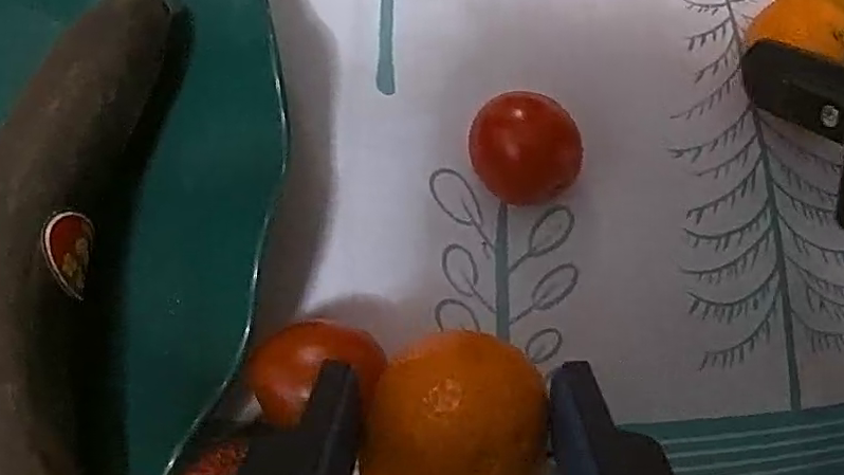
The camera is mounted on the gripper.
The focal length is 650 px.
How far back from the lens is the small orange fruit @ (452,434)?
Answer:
0.110 m
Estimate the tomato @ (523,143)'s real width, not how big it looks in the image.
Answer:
0.027 m
